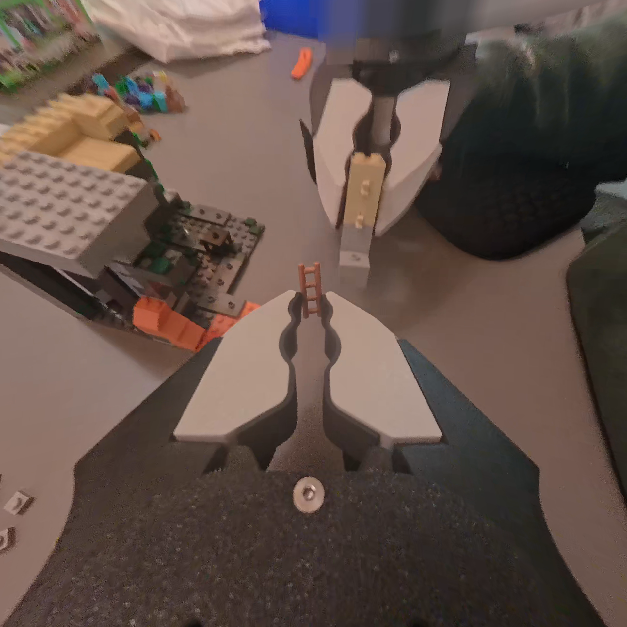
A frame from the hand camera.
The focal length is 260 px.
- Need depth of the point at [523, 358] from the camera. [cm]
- Looks like 19.7 centimeters.
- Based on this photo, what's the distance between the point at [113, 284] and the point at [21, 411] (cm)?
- Best guess: 10.1 centimeters.
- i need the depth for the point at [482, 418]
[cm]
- It's roughly 6.8 centimeters from the lens.
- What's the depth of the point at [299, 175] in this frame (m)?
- Roughly 0.280 meters from the viewpoint.
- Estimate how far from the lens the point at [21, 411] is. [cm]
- 15.9 centimeters from the camera.
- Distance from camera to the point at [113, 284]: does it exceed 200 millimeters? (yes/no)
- No.
